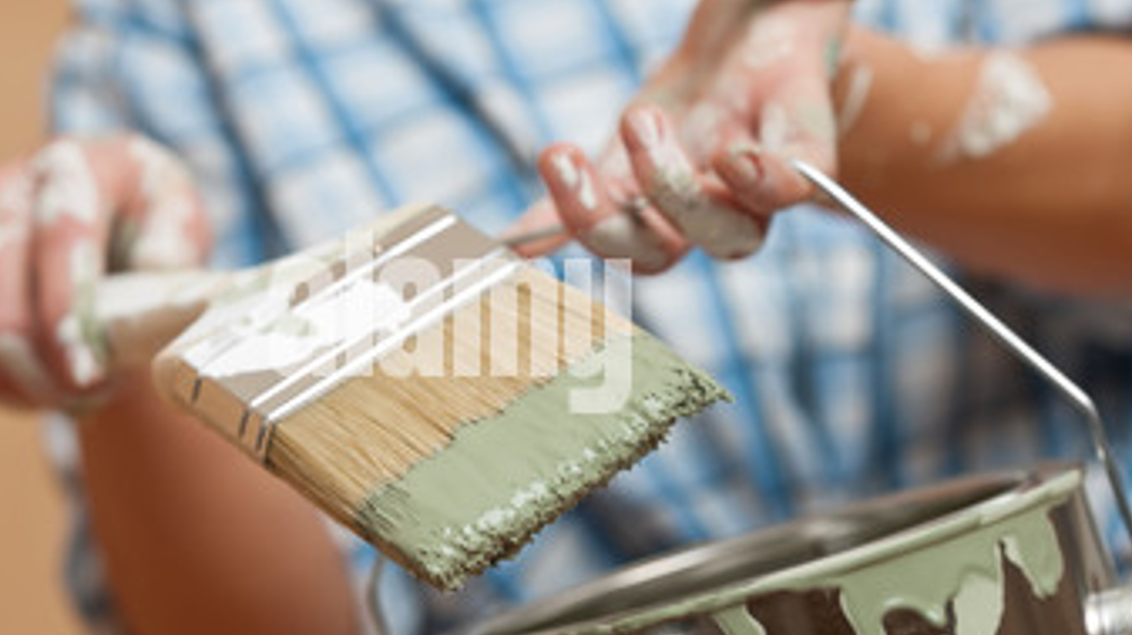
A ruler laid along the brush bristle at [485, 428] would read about 3.4 inches.
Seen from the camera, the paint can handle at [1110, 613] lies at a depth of 23.8 inches.
